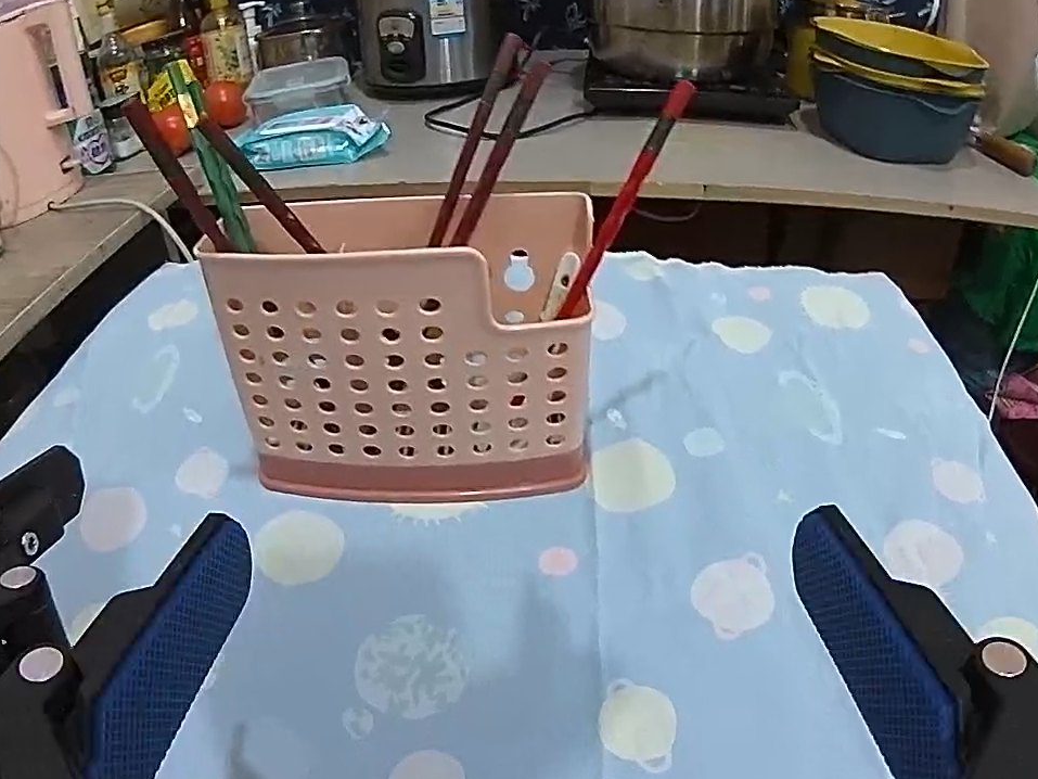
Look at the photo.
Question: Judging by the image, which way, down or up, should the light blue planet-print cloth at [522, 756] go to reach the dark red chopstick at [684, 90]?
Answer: Up.

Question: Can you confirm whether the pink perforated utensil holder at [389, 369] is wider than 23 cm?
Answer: No.

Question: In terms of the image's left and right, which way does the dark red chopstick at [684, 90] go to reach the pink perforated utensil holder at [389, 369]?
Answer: Left.

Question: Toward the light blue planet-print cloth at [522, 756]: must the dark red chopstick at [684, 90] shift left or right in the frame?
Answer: Left.

